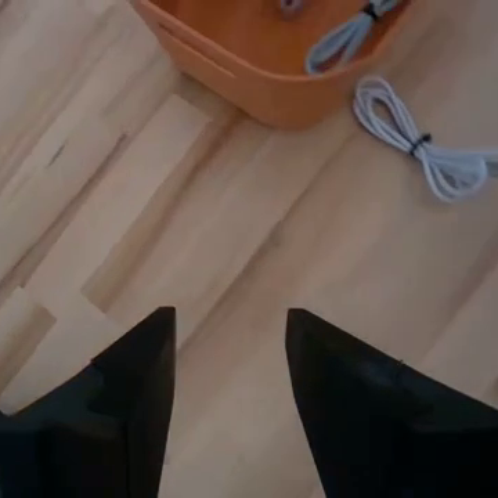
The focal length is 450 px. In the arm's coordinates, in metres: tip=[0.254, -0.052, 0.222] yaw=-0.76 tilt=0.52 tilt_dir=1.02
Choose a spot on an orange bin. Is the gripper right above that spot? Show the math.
Orange bin: pixel (249, 74)
Spot straight below the gripper: (247, 327)
Error right in the picture ≈ 0.006 m
Error up in the picture ≈ 0.139 m
Picture right, in the arm's axes = (cos(yaw), sin(yaw)) = (cos(-0.76), sin(-0.76)) = (0.725, -0.689)
Picture up, in the arm's axes = (-sin(yaw), cos(yaw)) = (0.689, 0.725)
Move = error right × picture right + error up × picture up = 0.006 × (0.725, -0.689) + 0.139 × (0.689, 0.725) = (0.100, 0.097) m
Goal = tip + move = (0.254, -0.052) + (0.100, 0.097) = (0.354, 0.045) m
Distance to move = √(0.100² + 0.097²) = 0.139 m
Lined up (within 0.02 m)? 0.139 ≥ 0.02, so no
